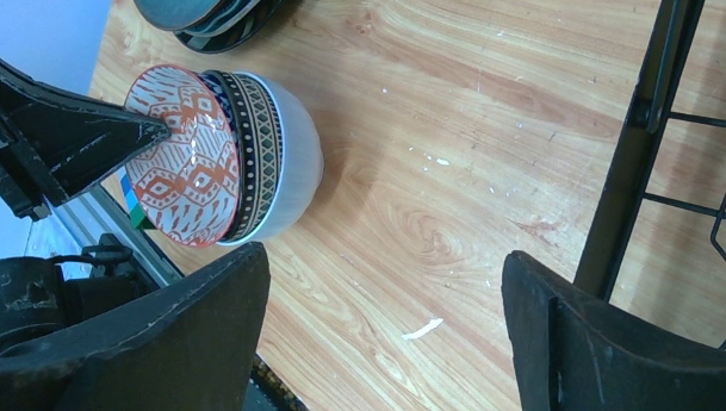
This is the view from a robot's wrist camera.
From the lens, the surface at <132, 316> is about 10 cm away.
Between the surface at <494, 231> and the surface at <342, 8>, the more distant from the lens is the surface at <342, 8>.
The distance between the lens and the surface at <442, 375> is 31 cm.
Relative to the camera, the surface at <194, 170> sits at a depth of 32 cm.
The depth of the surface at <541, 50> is 28 cm.
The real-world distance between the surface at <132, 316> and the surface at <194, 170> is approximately 24 cm.
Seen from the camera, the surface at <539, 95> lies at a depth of 28 cm.
